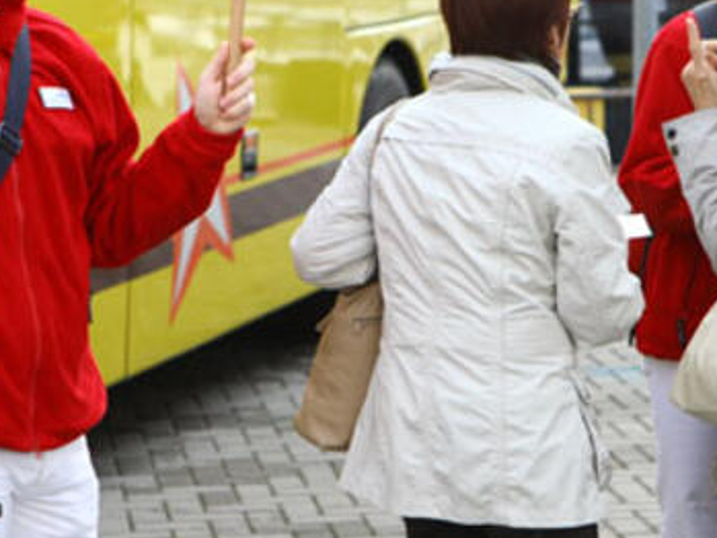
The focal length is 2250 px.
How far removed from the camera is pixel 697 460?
4.46 m

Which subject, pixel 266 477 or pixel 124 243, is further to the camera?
pixel 266 477

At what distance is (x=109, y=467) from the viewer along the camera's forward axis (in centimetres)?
758

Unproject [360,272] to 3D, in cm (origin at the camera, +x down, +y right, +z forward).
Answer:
(1, 0, 382)

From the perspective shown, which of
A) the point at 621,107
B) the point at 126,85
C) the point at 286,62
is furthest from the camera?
the point at 621,107

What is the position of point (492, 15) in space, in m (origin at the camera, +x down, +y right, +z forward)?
(-0.42, 0.22, 3.68)

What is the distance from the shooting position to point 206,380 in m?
9.14

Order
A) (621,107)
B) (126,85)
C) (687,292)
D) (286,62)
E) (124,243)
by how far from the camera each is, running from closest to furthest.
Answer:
(124,243) < (687,292) < (126,85) < (286,62) < (621,107)

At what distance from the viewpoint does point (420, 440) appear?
12.1 feet

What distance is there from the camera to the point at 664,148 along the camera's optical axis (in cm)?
440

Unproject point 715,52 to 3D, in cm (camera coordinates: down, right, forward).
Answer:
(-39, 64, 404)

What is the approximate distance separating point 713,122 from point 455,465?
804mm

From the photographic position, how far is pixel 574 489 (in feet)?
12.0

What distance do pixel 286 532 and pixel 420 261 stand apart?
315 centimetres

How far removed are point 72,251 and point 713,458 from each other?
1.55 metres

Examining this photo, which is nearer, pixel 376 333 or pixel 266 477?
pixel 376 333

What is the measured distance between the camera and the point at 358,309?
3.81 metres

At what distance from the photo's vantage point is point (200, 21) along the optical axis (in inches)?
291

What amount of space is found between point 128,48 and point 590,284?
3.58 metres

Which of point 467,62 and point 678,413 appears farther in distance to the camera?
point 678,413

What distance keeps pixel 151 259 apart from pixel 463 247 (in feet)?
12.2

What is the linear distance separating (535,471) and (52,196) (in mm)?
898

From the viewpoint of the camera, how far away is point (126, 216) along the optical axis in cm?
355
